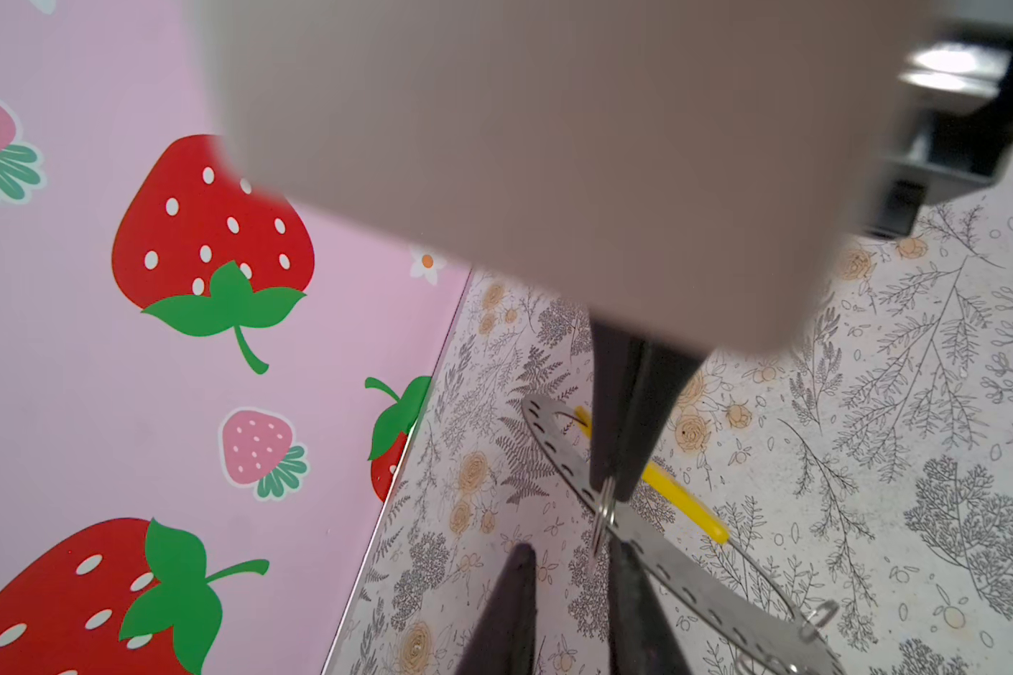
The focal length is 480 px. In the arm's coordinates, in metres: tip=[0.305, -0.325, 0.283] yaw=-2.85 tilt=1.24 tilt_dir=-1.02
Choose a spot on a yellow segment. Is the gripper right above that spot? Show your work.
Yellow segment: pixel (692, 511)
Going straight down, the gripper lands at: (864, 656)
Gap right in the picture ≈ -0.081 m
Gap up in the picture ≈ 0.083 m
Picture right, in the arm's axes = (cos(yaw), sin(yaw)) = (cos(-2.85), sin(-2.85)) = (-0.958, -0.287)
Picture up, in the arm's axes = (-sin(yaw), cos(yaw)) = (0.287, -0.958)
Move = gap right × picture right + gap up × picture up = -0.081 × (-0.958, -0.287) + 0.083 × (0.287, -0.958) = (0.101, -0.056) m
Goal = tip + move = (0.305, -0.325) + (0.101, -0.056) = (0.406, -0.381) m
Length of the move = √(0.101² + (-0.056)²) = 0.115 m
Lined up (within 0.02 m)? 0.115 ≥ 0.02, so no
